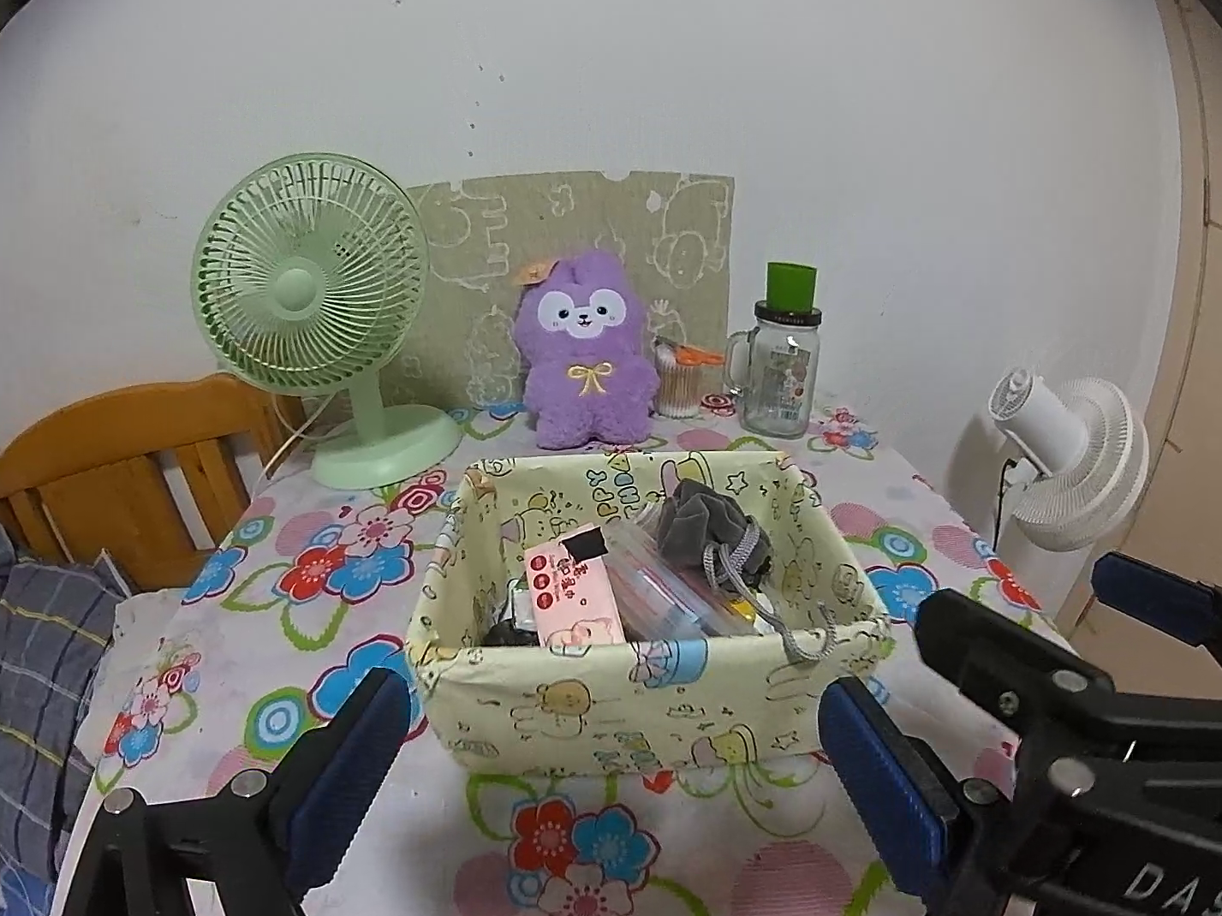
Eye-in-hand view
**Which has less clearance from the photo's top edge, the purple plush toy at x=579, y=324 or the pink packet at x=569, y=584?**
the purple plush toy

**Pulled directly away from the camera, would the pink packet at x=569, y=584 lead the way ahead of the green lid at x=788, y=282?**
no

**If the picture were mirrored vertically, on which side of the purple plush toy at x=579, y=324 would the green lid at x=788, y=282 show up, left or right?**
right

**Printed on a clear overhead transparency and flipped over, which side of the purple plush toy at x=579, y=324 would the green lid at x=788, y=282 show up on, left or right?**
left

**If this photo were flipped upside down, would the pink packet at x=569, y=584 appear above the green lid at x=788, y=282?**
yes

